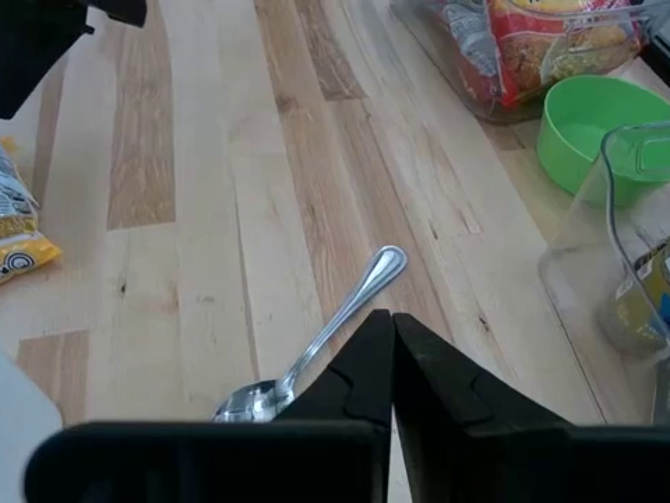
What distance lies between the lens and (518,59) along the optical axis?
368 mm

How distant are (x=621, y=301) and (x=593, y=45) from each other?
0.720 ft

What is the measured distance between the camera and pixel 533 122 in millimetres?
411

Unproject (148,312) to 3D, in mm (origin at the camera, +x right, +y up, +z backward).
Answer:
(-115, -38, -285)

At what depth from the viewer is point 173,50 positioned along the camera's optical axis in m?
0.44

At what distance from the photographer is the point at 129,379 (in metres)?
0.26

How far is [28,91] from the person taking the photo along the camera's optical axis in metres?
0.29

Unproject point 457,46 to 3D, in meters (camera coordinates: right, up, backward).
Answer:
(0.113, 0.188, -0.414)

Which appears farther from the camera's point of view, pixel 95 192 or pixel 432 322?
pixel 95 192

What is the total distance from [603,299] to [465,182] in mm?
134

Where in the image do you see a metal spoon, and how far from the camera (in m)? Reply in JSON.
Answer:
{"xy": [324, 343], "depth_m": 0.280}

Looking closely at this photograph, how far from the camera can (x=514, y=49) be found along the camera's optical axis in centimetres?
36.7

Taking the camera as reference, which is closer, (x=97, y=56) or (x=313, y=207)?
(x=313, y=207)

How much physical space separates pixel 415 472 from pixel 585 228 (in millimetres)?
300

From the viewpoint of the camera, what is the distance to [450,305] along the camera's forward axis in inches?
11.78

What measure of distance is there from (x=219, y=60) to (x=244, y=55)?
2.5 centimetres

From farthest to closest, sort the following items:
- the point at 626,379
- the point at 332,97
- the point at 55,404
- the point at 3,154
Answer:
the point at 332,97, the point at 3,154, the point at 626,379, the point at 55,404

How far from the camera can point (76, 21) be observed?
282mm
